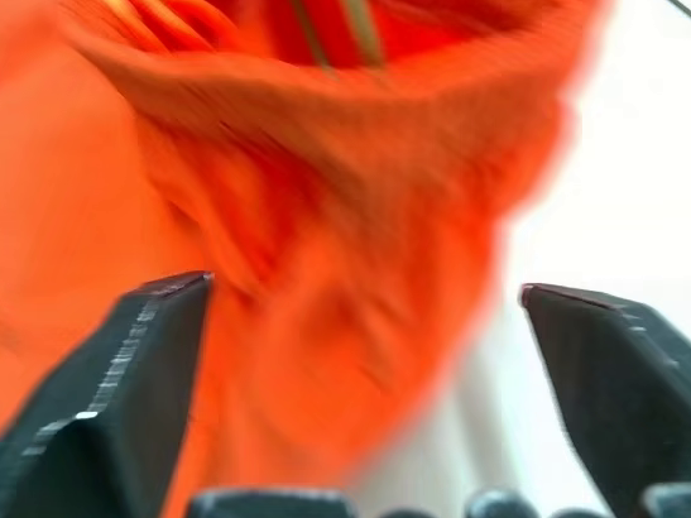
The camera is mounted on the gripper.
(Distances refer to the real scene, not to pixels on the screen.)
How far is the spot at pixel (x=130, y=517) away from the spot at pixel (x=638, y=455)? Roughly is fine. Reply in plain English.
It's about 7 cm.

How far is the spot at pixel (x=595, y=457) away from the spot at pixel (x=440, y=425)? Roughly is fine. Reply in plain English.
It's about 10 cm.

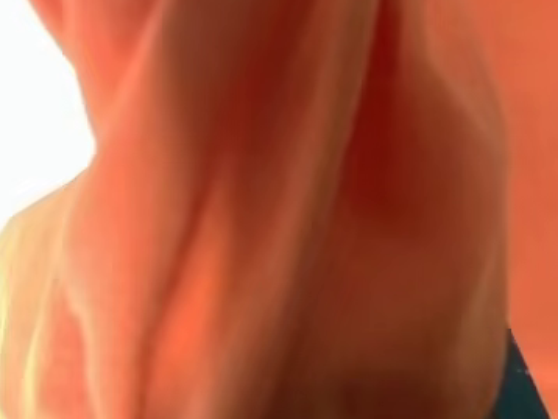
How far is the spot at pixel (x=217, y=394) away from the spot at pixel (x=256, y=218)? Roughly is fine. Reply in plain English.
It's about 2 cm.

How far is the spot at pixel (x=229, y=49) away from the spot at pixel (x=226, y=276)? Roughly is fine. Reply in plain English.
It's about 3 cm.

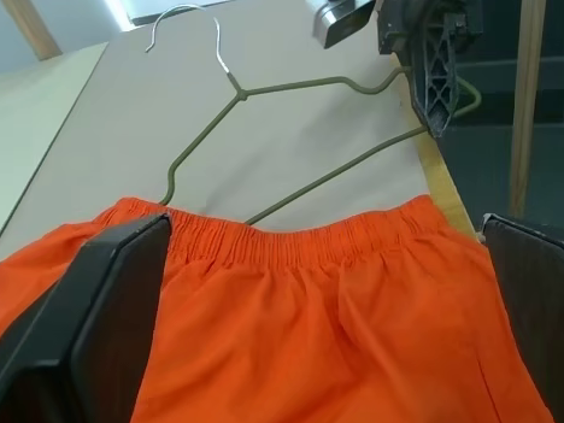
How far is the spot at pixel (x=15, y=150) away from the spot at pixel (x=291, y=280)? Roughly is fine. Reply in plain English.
It's about 42 cm.

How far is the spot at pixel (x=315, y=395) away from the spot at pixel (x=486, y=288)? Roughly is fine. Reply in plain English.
It's about 10 cm.

